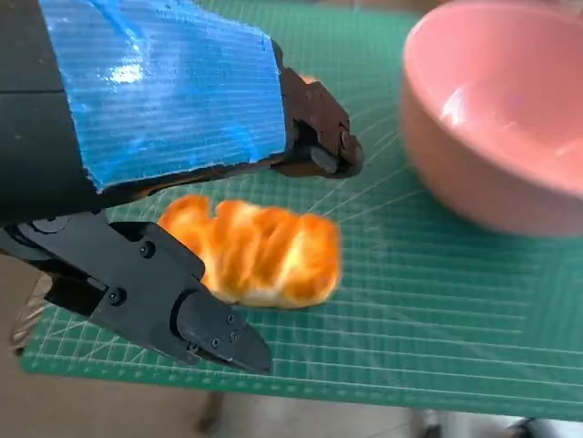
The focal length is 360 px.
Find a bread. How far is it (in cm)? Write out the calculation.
Pixel: (270, 255)
Opposite edges: (242, 303), (255, 205)
Apparent size = sqrt((255 - 242)^2 + (303 - 205)^2) = 99 px
Real size ≈ 5.8 cm
Depth = focal length * real size / apparent size = 360 * 5.8 / 99 = 21.1 cm
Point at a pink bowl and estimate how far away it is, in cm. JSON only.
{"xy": [493, 98], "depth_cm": 31.4}
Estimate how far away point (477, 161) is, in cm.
19.8
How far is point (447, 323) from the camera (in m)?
0.225
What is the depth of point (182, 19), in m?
0.065
